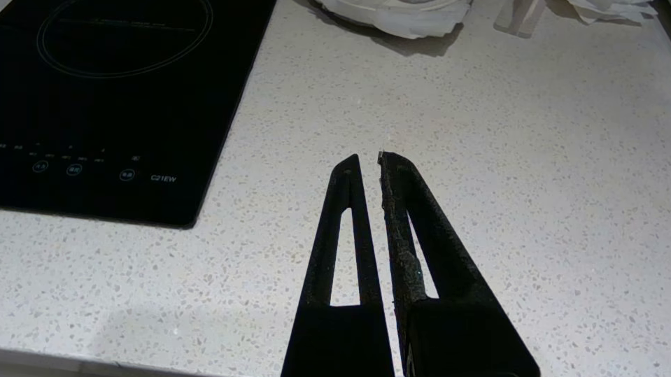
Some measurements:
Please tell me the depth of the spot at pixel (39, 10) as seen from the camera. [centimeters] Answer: Its depth is about 52.2 cm.
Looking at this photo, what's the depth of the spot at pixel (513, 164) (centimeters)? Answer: About 39.5 cm.
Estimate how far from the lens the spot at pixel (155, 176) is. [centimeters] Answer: It's about 38.1 cm away.
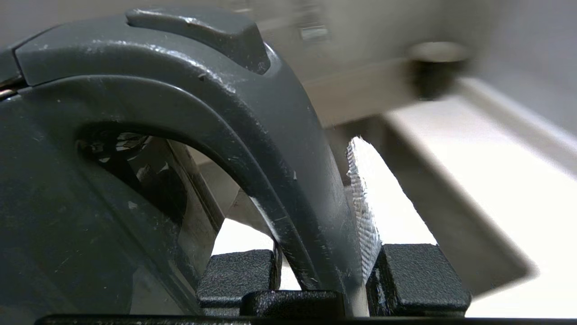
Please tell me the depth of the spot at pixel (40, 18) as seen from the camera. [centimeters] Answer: Its depth is about 42.1 cm.
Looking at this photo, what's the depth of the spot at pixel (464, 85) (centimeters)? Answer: About 58.6 cm.
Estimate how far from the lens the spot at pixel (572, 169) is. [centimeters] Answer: It's about 43.7 cm away.
